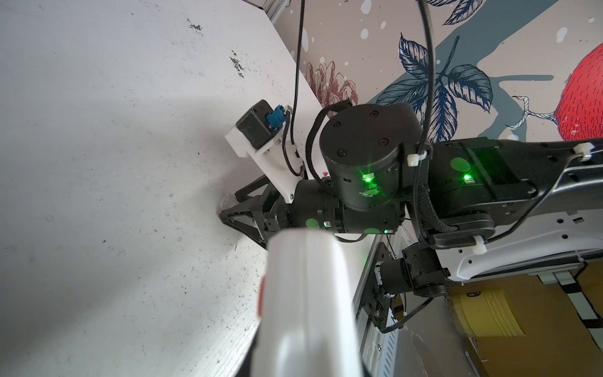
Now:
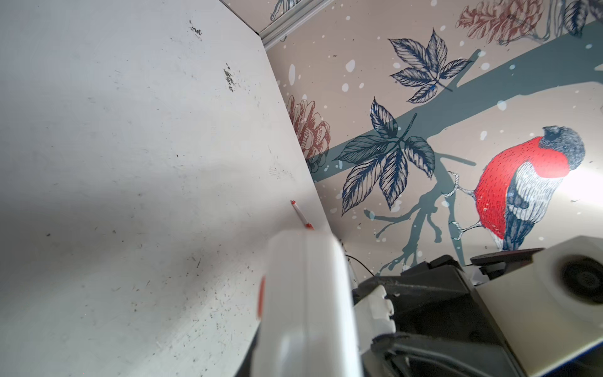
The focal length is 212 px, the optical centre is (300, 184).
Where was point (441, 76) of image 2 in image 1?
out of view
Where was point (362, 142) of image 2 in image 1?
[395, 91]
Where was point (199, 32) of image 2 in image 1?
[198, 27]
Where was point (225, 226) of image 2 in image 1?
hidden
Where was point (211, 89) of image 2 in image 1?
[220, 81]
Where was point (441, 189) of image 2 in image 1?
[505, 121]
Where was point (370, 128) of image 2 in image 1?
[402, 72]
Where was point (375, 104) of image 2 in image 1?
[403, 41]
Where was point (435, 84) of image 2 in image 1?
out of view
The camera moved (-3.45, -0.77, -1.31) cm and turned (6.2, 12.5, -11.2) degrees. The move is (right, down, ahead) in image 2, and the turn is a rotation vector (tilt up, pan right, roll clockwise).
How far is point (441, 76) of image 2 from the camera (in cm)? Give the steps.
Match in image 1: out of view, so can't triangulate
Estimated depth ~ 58.7 cm
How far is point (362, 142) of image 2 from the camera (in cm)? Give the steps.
Match in image 1: (395, 91)
Lens distortion: small, but non-square pixels can throw off triangulation
Estimated depth ~ 69.5 cm
